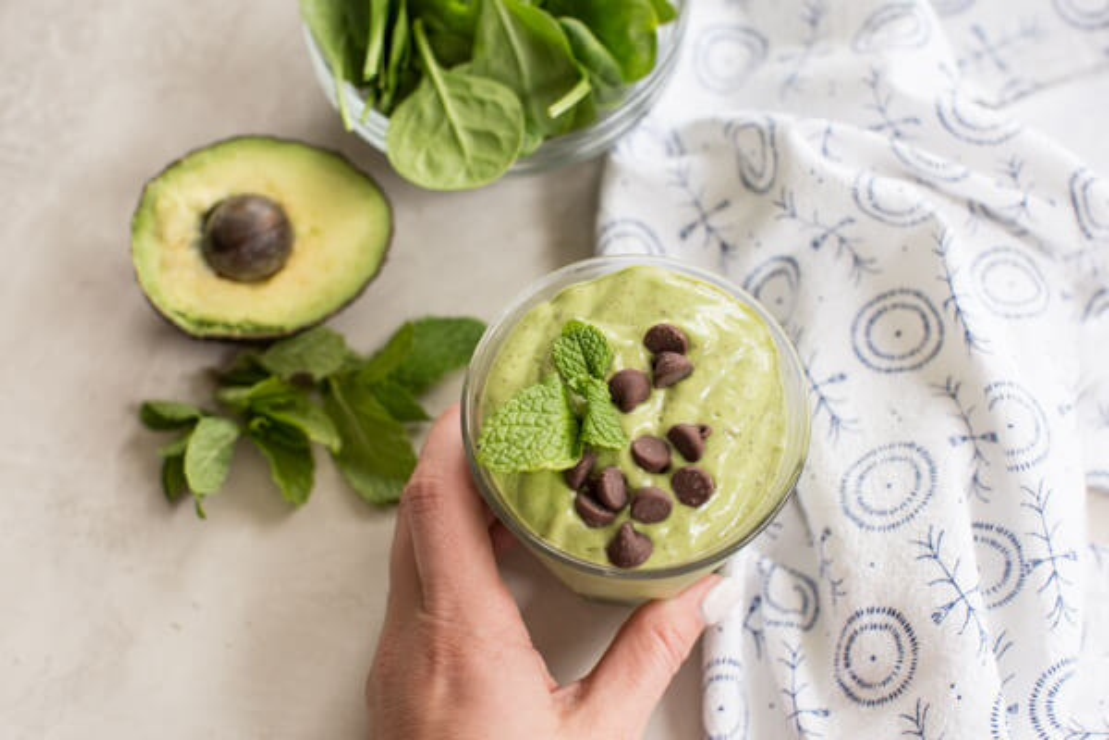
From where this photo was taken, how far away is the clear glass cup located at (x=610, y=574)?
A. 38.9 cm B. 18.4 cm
A
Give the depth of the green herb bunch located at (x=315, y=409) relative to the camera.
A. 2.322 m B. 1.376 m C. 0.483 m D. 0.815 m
C
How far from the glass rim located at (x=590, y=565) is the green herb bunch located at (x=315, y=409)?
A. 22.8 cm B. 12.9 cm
B
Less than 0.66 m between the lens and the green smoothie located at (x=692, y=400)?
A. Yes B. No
A
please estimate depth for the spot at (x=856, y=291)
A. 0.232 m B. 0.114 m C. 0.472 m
C
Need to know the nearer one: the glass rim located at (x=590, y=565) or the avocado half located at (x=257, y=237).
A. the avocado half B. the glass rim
B
